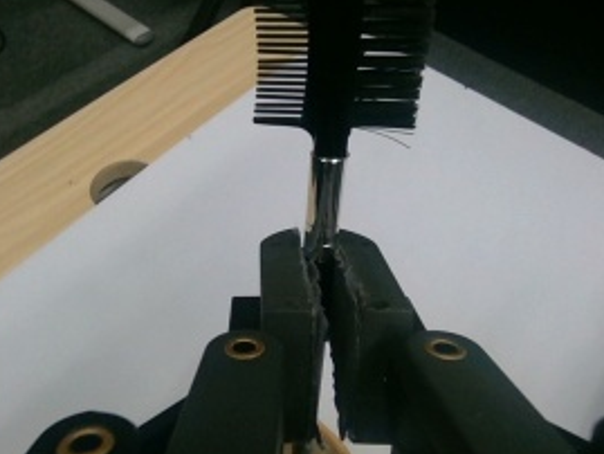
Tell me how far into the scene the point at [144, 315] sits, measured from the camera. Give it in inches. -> 10.6 in
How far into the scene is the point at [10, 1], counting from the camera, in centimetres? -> 147.3 cm
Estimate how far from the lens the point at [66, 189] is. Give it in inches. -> 13.0 in
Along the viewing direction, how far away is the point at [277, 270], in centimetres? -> 9.2 cm
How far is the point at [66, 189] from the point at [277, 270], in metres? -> 0.289 m
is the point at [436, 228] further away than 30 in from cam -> nope
